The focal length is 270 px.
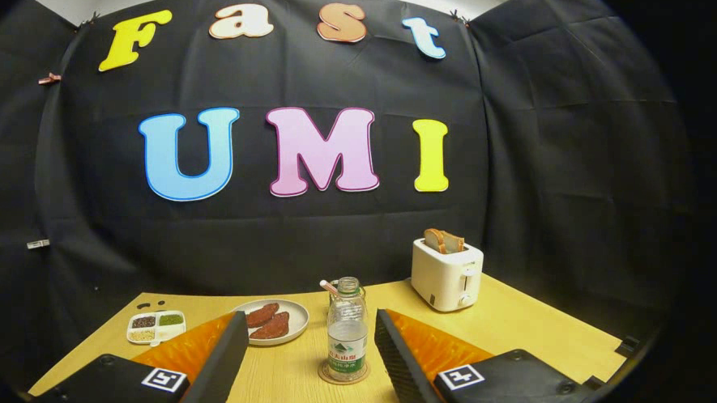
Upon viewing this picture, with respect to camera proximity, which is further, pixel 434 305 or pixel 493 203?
pixel 493 203

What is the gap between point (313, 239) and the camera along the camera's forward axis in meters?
0.777

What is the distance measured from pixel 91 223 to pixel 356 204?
34.30 inches

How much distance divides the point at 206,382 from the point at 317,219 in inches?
28.49

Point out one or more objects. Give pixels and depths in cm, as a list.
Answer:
- coaster (343,377): 33.7 cm

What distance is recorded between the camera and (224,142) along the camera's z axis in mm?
664

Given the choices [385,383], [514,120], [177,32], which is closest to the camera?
[385,383]

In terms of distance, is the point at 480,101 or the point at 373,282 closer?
the point at 373,282

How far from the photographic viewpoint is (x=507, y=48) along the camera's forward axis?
89.8 centimetres

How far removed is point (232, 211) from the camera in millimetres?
684

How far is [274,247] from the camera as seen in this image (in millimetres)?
732

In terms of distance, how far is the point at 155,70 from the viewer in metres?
0.557

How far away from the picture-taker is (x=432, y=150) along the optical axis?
0.946m

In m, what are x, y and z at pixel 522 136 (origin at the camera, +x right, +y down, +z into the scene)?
(0.713, -0.315, 0.944)

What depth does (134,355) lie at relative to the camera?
0.961 ft

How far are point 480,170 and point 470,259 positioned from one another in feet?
2.092

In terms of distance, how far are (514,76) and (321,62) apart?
859 mm

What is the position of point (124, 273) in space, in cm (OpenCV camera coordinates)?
(-71.7, 25.9, 55.7)
